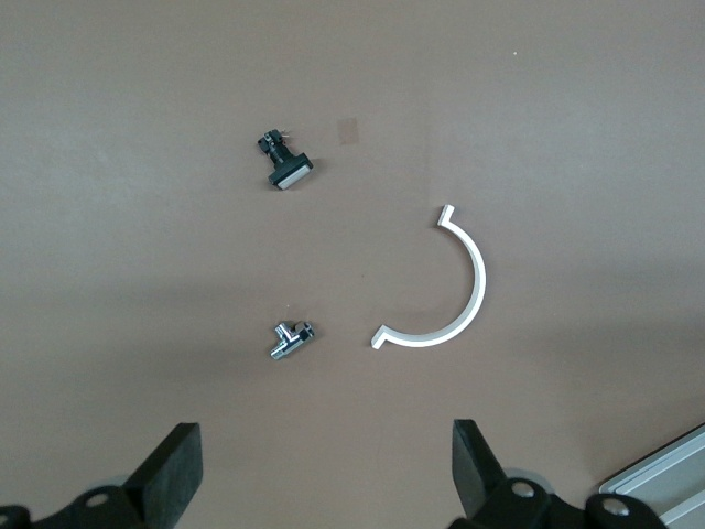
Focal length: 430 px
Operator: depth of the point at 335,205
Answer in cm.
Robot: 51.7 centimeters
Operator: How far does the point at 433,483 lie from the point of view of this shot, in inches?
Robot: 22.2 inches
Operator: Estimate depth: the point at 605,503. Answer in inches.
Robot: 3.8 inches
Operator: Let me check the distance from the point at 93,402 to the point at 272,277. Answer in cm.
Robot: 28.9 centimeters
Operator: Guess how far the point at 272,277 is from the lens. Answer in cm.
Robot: 52.8 centimeters
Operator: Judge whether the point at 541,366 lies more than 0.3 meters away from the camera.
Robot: yes
